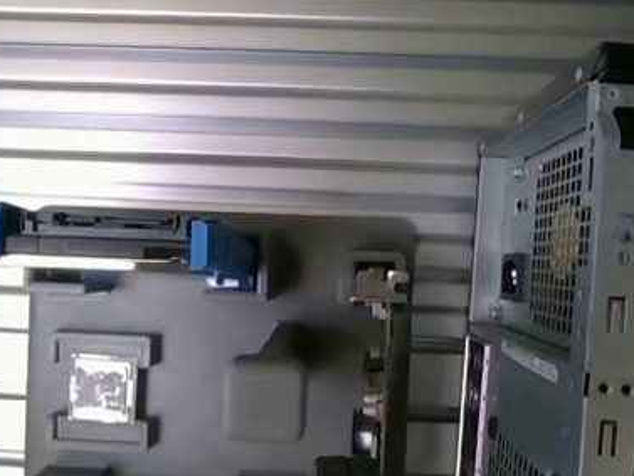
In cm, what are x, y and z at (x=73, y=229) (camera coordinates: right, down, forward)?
(-8.4, -0.3, 22.7)

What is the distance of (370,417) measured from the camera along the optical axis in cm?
30.2

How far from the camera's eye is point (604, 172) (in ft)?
0.673

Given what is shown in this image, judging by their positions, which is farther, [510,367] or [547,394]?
[510,367]

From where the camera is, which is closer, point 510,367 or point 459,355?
point 510,367

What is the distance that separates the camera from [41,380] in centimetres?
36.7

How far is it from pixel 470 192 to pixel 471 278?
0.048 meters

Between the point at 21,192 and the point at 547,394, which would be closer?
the point at 547,394

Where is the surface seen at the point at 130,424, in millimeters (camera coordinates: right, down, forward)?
(-103, 103, 358)

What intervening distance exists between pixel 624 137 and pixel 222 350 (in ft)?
0.777

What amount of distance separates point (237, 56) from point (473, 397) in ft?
0.750

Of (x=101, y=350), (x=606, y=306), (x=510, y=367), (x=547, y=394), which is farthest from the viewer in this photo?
(x=101, y=350)

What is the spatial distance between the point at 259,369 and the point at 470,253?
0.597 feet

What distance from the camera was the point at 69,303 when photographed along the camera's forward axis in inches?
14.52

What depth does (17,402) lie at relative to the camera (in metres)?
0.376

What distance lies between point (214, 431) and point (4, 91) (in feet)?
0.756

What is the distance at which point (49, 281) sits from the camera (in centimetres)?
33.5

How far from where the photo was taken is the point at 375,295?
25.1cm

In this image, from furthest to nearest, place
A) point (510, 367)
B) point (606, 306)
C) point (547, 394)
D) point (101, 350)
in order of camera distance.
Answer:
point (101, 350) → point (510, 367) → point (547, 394) → point (606, 306)

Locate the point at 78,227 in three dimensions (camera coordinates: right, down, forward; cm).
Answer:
(-8.2, -0.3, 22.6)

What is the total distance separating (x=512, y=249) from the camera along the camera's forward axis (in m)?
0.344

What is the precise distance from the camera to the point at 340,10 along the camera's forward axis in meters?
0.381

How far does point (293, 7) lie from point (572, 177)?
195 millimetres
